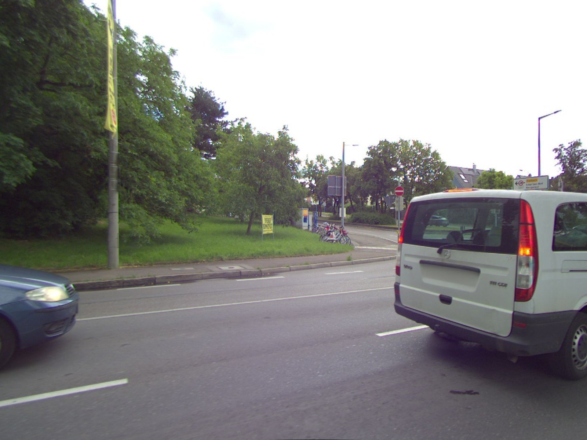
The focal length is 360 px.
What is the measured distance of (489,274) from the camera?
3.32 metres

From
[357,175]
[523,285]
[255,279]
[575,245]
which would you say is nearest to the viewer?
[523,285]

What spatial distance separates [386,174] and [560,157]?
2440 cm

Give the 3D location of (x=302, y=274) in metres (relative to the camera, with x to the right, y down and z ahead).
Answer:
(0.27, 1.58, 10.82)

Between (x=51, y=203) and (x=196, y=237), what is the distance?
629 cm

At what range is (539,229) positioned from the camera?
10.5 ft

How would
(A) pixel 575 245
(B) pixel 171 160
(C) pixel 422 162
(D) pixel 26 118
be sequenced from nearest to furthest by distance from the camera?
(A) pixel 575 245
(D) pixel 26 118
(B) pixel 171 160
(C) pixel 422 162

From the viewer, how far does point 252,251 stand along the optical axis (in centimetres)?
1471

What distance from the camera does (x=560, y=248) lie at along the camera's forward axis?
3.32 metres

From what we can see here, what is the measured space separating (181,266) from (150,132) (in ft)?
16.2

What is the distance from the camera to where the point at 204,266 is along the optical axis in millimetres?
11544

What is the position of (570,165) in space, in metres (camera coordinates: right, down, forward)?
(38.61, -7.27, 48.03)

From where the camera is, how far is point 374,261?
14.3 m

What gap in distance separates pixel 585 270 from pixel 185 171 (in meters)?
15.8

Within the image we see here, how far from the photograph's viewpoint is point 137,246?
565 inches

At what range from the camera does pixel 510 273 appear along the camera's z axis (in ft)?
10.4

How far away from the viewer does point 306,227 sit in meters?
29.8

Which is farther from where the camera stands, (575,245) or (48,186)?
(48,186)

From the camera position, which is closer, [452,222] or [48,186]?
[452,222]

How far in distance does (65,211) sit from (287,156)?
536 inches

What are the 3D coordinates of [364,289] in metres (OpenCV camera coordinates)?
(1.64, 1.52, 8.17)

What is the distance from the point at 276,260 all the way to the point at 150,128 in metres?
6.59

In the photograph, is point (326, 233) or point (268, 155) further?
point (268, 155)
